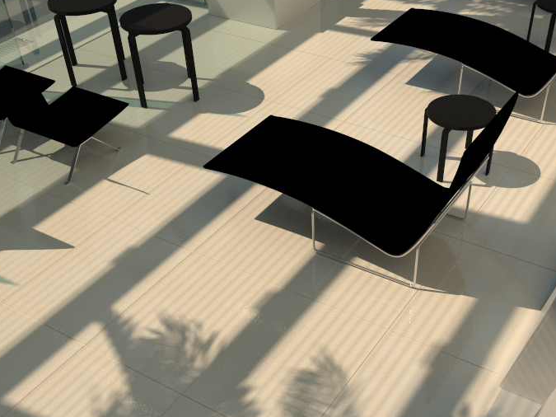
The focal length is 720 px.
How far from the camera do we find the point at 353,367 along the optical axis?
173 inches

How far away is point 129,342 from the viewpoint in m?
4.69

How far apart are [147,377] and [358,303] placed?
1.50 metres

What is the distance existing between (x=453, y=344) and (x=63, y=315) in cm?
264

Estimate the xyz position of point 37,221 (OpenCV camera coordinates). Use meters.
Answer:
(-1.92, 0.11, 5.87)

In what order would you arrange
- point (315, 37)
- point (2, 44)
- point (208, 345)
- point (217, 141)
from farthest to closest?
point (315, 37), point (2, 44), point (217, 141), point (208, 345)

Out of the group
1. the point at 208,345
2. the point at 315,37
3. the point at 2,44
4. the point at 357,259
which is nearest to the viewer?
the point at 208,345

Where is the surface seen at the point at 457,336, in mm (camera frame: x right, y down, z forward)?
(1168, 829, 4570)

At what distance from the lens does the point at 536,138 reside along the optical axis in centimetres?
652

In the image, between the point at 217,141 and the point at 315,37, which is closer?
the point at 217,141

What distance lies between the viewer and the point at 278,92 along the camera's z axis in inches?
295

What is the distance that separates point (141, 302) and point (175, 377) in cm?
77

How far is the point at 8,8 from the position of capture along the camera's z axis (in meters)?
7.73

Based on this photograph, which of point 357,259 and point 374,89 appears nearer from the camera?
point 357,259

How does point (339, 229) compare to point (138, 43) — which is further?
point (138, 43)

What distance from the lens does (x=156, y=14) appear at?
7.20m

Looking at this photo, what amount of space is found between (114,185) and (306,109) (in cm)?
206

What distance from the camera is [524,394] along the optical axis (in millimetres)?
4108

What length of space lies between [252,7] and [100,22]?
5.84 feet

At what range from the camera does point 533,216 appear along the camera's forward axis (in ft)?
18.3

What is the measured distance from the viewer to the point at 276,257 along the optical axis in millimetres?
5331

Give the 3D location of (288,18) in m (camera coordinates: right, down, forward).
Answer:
(0.14, -2.23, 8.94)

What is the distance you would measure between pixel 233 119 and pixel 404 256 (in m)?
2.55
